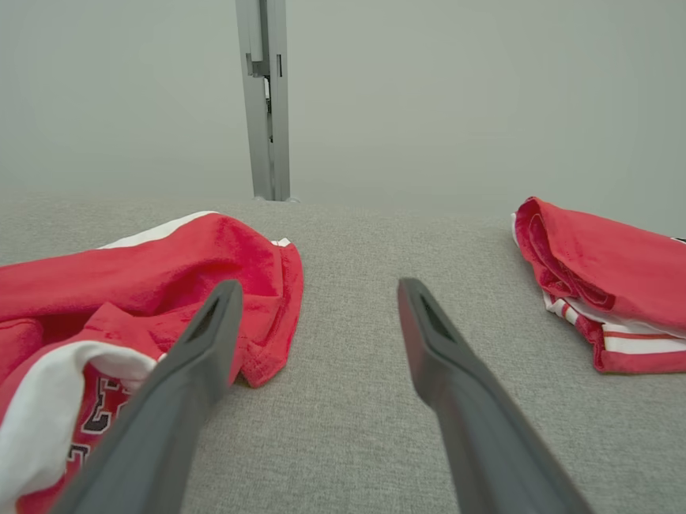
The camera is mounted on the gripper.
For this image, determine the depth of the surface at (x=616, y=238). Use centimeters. 34.2 cm or so.
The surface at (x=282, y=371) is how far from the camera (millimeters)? It's 238 mm away.
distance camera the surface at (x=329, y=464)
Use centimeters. I'd estimate 19.5 cm.
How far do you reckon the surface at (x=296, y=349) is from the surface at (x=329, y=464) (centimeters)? My estimate is 7.7 cm.
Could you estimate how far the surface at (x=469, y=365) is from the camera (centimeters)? That's 7.9 cm.
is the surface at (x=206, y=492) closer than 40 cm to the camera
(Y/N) Y
